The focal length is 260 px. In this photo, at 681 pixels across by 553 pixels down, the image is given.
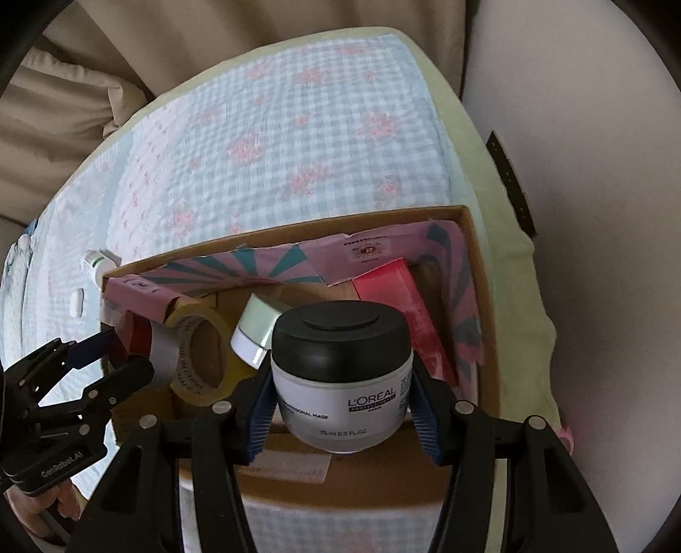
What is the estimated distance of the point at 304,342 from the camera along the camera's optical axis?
0.283 ft

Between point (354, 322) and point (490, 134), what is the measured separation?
0.600m

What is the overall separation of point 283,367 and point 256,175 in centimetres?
26.0

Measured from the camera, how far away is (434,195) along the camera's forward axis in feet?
0.758

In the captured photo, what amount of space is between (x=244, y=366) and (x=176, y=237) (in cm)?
20.7

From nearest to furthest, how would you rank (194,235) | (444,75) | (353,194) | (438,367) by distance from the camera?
1. (438,367)
2. (353,194)
3. (194,235)
4. (444,75)

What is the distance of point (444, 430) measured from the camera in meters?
0.068

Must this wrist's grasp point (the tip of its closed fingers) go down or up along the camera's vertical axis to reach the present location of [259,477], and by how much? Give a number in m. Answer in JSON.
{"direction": "down", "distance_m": 0.097}

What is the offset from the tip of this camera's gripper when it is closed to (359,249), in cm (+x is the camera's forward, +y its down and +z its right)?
(4.1, -6.2, 0.9)

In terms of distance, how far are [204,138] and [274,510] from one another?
17.74 inches

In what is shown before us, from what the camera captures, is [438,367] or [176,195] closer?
[438,367]

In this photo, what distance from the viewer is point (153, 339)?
13.7 centimetres

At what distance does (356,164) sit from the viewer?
0.255 meters

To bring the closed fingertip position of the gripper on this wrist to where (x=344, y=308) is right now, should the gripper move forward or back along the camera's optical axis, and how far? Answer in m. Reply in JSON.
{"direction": "back", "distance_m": 0.020}

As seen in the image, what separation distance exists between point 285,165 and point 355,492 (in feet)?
1.024

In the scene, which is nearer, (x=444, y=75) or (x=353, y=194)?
(x=353, y=194)

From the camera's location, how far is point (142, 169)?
0.338 m

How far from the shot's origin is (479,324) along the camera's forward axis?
121 mm

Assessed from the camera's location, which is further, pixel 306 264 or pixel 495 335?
pixel 306 264

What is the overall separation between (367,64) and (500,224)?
0.298 metres

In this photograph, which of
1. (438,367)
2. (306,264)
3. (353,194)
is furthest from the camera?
(353,194)

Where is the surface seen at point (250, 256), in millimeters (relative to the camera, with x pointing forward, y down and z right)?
(173, -22, -64)

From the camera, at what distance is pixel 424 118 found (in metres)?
0.251

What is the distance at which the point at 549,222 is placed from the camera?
0.328 metres

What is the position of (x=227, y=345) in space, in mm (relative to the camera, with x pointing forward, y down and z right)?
(206, 48, -99)

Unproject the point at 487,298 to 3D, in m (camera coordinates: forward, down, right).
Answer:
(0.118, 0.005, 0.073)

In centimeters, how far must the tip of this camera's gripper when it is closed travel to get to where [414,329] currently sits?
6.6
